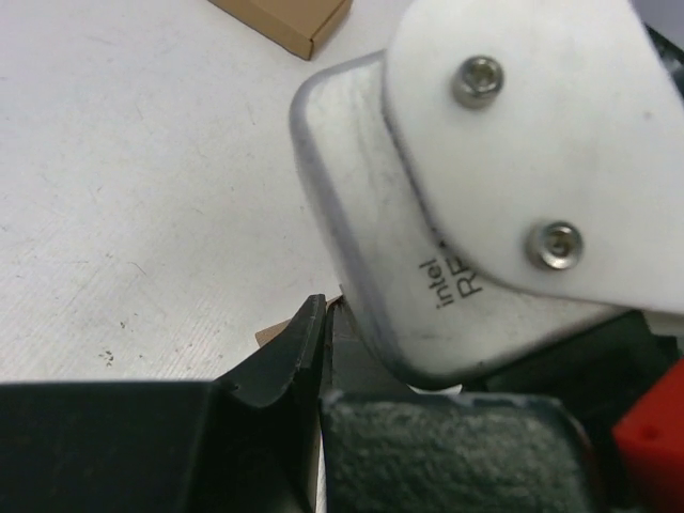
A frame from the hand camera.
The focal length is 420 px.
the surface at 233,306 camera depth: 349 millimeters
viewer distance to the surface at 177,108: 384 millimeters
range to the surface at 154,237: 349 millimeters
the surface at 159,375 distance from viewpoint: 323 millimeters
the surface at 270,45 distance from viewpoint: 424 millimeters
